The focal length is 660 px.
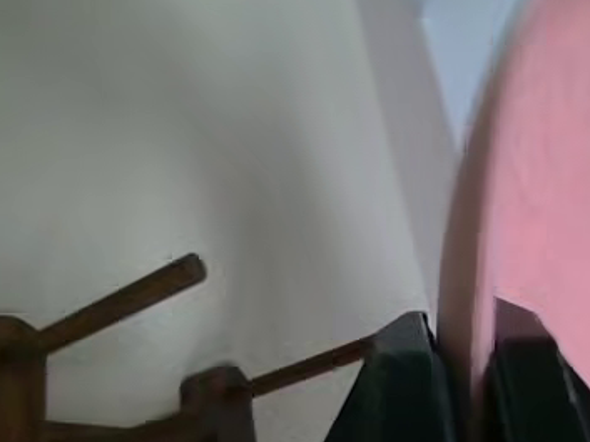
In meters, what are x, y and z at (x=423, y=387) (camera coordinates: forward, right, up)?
(0.068, 0.014, -0.018)

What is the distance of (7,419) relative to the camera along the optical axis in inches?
6.49

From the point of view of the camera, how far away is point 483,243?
3.03 inches

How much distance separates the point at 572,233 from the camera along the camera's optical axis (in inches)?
4.76

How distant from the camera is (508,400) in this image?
0.065 m

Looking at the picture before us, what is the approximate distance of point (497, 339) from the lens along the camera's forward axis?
0.239ft

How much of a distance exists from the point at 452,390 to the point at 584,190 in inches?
2.75

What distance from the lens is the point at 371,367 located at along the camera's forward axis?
0.238 ft

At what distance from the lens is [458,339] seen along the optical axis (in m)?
0.075

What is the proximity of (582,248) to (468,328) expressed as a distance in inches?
2.38

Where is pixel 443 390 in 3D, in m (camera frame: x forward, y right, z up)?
(0.068, 0.016, -0.018)

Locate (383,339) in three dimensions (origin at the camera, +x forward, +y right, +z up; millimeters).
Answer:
(77, 11, -14)

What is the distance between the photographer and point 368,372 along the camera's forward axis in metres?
0.072

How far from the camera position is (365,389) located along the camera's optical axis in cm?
7.0
